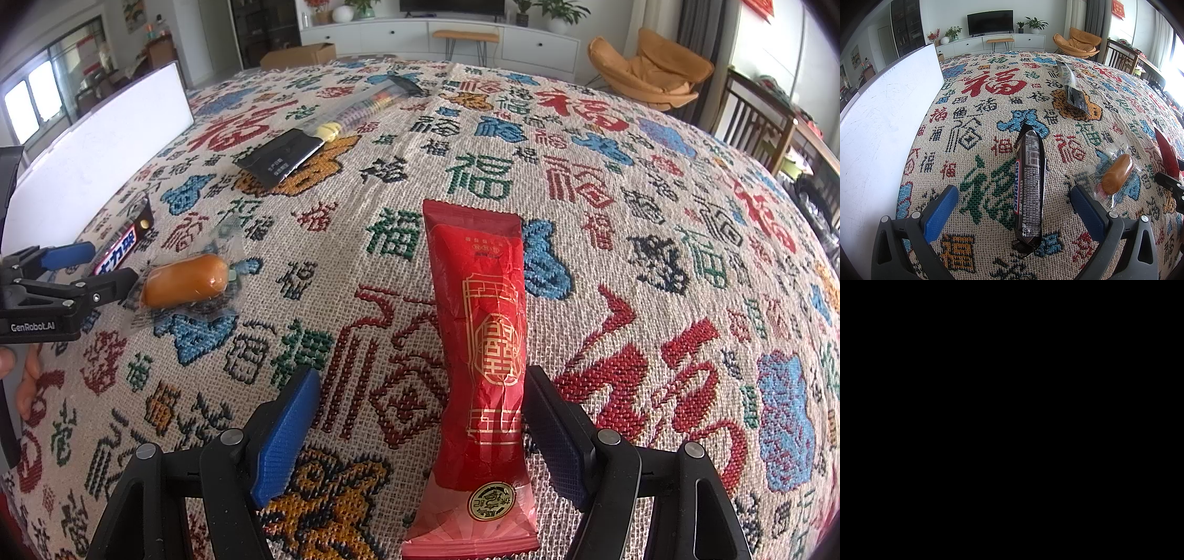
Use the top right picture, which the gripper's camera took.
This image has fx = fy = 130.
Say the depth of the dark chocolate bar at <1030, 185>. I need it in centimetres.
About 9.3 centimetres
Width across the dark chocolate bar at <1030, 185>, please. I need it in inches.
About 0.9 inches
